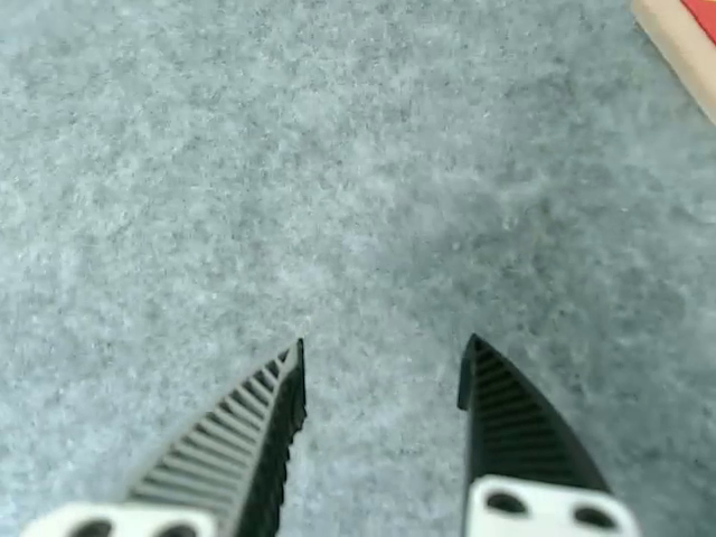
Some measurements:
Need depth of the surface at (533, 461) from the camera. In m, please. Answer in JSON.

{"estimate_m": 0.082}

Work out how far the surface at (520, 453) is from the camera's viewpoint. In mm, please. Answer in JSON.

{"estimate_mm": 84}

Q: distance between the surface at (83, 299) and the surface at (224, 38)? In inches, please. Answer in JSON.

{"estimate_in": 4.0}

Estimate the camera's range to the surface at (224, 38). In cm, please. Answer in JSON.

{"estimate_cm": 16.9}

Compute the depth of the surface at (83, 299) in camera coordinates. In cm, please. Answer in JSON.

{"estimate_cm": 18.1}

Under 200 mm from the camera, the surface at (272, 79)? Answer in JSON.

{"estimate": true}

